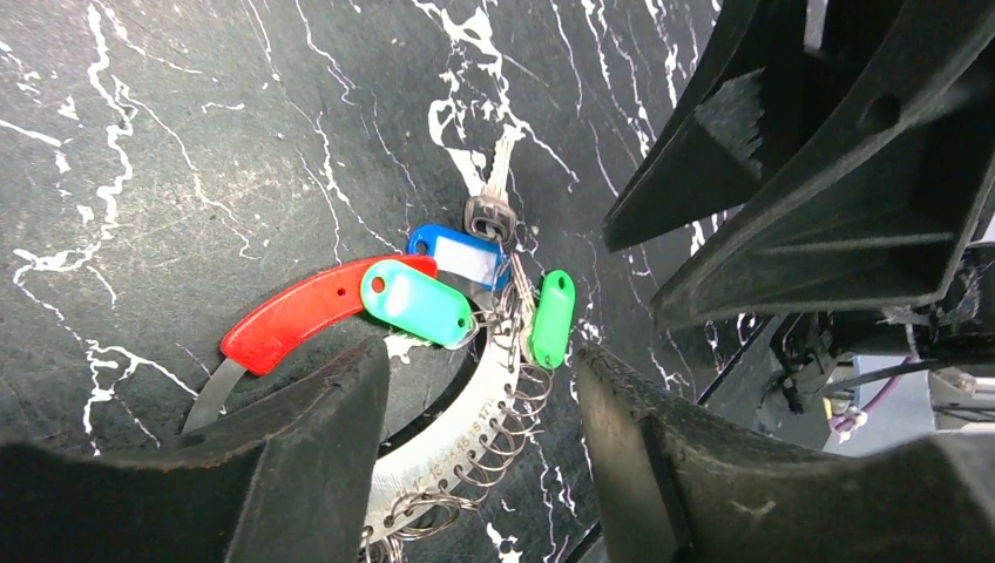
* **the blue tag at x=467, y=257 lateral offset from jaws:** 0.006 metres to the left
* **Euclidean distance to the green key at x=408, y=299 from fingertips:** 0.048 metres
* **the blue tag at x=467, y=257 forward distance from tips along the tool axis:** 0.065 metres
